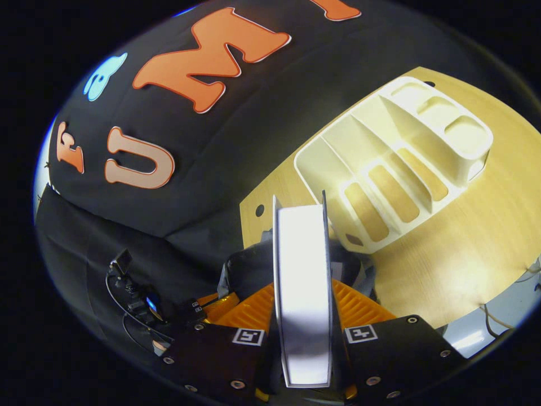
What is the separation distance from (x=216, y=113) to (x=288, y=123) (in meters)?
0.24

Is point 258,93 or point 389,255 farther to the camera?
point 258,93

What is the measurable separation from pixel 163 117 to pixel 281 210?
536 millimetres

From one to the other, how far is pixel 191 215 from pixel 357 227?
0.78m

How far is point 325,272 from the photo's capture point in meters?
0.11

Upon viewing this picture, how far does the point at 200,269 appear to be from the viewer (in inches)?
36.18

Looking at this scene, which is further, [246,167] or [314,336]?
[246,167]

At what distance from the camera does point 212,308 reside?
0.733 ft

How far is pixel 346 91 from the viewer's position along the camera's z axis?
45.9 centimetres

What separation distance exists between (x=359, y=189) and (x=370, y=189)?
0.03 metres

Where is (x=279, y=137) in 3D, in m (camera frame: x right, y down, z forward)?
(0.025, -0.263, 0.611)

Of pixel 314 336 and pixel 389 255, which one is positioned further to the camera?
pixel 389 255

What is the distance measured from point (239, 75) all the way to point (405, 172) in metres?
0.51

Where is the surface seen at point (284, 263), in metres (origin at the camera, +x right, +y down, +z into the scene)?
(0.009, 0.047, 0.118)

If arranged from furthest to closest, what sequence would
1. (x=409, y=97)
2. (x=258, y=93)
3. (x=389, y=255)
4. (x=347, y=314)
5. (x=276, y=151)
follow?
(x=276, y=151), (x=258, y=93), (x=389, y=255), (x=409, y=97), (x=347, y=314)

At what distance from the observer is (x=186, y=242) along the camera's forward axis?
0.97 m

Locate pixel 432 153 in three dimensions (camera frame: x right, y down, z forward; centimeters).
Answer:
(32.2, -12.2, 24.5)

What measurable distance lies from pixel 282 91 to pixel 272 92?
0.03 meters

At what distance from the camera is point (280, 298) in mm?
107

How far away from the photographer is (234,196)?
83.9 centimetres

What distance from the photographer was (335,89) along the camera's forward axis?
45.2 cm

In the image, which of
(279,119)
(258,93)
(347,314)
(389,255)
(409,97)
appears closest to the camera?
(347,314)

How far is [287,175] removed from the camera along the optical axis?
687 millimetres
